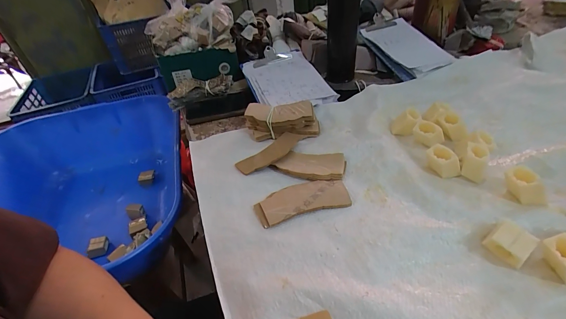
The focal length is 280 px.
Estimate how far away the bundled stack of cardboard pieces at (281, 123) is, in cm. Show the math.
Edge pixels: (245, 123), (315, 116)
Physical span ≈ 12.0 cm
Apparent span = √((315 − 245)² + (123 − 116)²) = 70 px
Distance = focal length × physical span / apparent span = 280 × 12.0 / 70 = 48.0 cm
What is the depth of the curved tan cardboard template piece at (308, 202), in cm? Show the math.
Edge pixels: (255, 213), (346, 189)
Physical span ≈ 12.4 cm
Apparent span = √((346 − 255)² + (213 − 189)²) = 94 px
Distance = focal length × physical span / apparent span = 280 × 12.4 / 94 = 36.9 cm
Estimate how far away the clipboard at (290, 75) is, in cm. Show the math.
Edge pixels: (254, 96), (337, 94)
Physical span ≈ 17.6 cm
Apparent span = √((337 − 254)² + (96 − 94)²) = 83 px
Distance = focal length × physical span / apparent span = 280 × 17.6 / 83 = 59.4 cm
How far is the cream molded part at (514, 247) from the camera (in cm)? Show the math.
Edge pixels: (492, 230), (529, 256)
Physical span ≈ 4.6 cm
Apparent span = √((529 − 492)² + (256 − 230)²) = 45 px
Distance = focal length × physical span / apparent span = 280 × 4.6 / 45 = 28.6 cm
